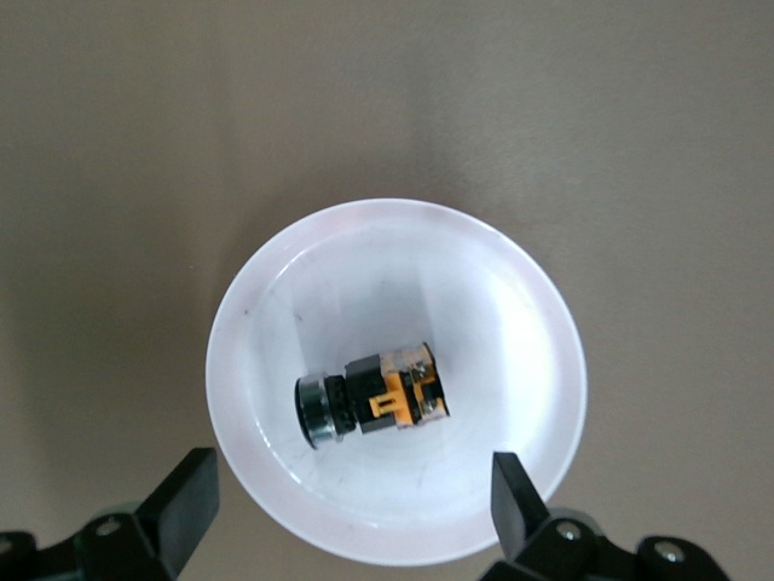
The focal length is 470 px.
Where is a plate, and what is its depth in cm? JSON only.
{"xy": [363, 243], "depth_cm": 23.2}
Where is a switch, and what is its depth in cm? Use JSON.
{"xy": [375, 398], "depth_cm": 21.1}
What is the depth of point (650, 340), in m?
0.229
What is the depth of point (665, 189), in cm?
21.7
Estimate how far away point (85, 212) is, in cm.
24.7
